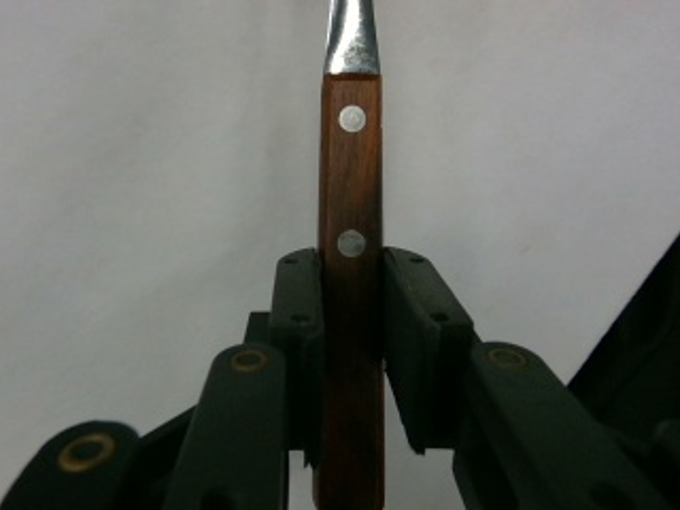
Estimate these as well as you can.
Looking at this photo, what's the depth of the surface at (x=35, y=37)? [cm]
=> 12.1 cm.
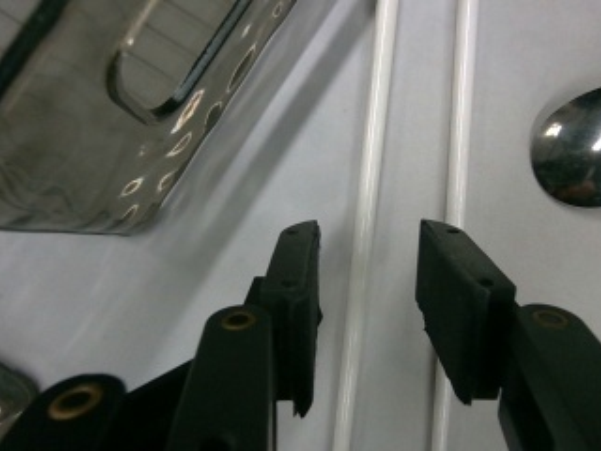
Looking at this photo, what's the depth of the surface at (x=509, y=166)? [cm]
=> 12.9 cm.
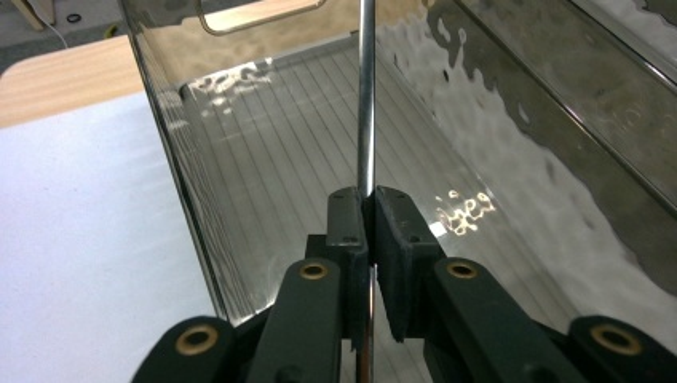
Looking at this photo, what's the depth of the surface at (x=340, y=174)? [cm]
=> 21.0 cm.
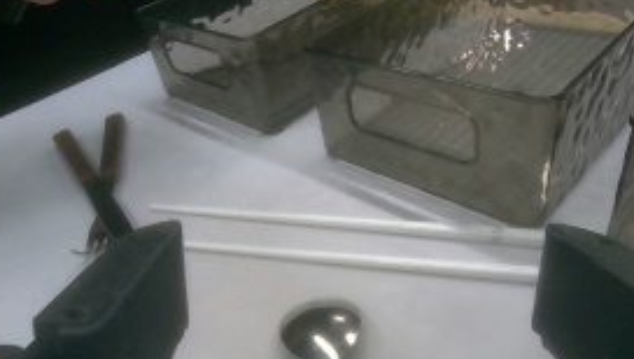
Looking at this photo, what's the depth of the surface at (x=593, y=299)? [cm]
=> 8.3 cm.
